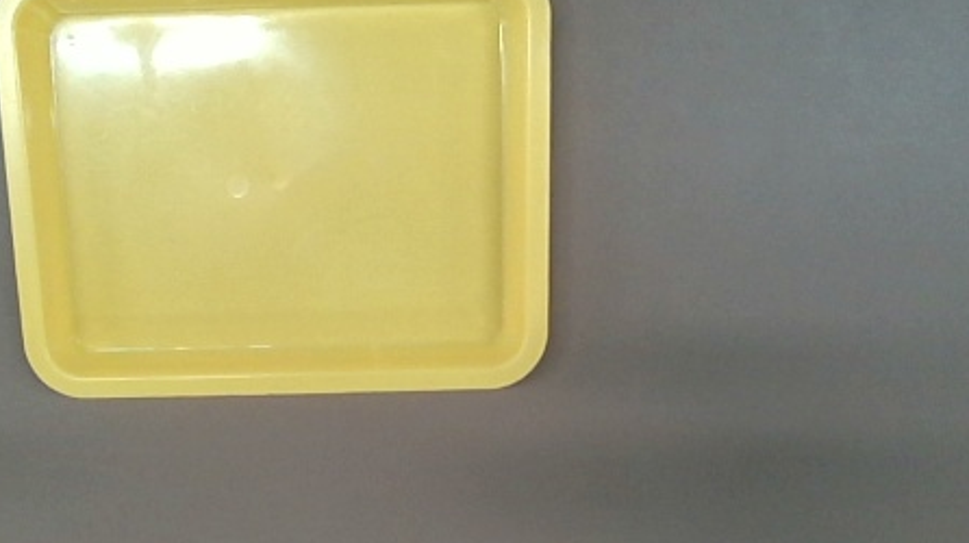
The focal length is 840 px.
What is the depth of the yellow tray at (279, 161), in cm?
51.7
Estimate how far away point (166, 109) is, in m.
0.537
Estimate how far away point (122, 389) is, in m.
0.546
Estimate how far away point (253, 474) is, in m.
0.577
